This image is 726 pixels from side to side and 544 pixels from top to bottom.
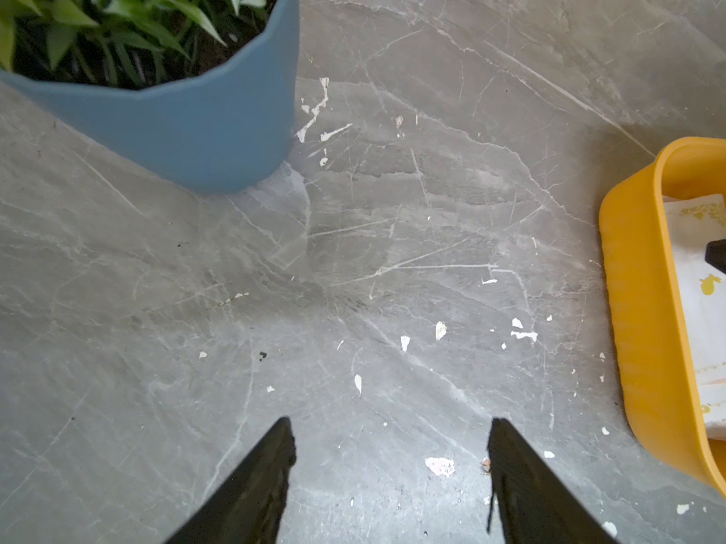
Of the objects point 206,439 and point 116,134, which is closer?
point 116,134

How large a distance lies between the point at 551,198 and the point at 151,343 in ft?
1.073

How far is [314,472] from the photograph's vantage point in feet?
0.679

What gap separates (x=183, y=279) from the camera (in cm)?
21.8

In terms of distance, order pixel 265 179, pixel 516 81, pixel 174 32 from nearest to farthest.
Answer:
pixel 174 32 → pixel 265 179 → pixel 516 81

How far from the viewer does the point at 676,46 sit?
0.307m

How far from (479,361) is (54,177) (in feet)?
1.057

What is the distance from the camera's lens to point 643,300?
8.13 inches

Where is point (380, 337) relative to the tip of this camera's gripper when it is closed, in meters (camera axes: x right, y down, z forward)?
(0.006, -0.003, 0.127)

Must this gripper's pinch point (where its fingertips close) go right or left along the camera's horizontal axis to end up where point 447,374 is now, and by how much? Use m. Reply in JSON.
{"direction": "right", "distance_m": 0.055}

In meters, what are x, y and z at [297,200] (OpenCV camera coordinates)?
(-0.048, -0.052, 0.235)

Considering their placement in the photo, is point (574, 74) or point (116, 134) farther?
point (574, 74)

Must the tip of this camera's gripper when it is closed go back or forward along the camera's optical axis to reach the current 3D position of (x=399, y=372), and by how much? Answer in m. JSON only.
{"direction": "forward", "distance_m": 0.124}

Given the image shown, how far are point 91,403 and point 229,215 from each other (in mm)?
136

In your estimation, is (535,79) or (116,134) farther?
(535,79)

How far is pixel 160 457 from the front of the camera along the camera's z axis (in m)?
0.202

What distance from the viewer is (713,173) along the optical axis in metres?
0.234

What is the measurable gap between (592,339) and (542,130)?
18.2 cm

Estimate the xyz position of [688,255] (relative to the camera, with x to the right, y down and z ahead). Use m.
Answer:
(0.281, -0.013, 0.239)

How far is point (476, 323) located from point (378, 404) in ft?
0.308

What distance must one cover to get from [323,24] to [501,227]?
22.5cm

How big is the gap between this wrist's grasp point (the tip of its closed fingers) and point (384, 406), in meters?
0.127

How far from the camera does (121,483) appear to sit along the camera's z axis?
0.198 meters

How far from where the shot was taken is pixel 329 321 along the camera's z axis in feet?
0.729

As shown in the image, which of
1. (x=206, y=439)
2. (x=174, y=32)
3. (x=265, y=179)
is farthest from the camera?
(x=265, y=179)

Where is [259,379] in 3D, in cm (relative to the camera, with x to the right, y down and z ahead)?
(-6.8, 6.7, 21.3)

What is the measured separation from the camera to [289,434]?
9.4 cm
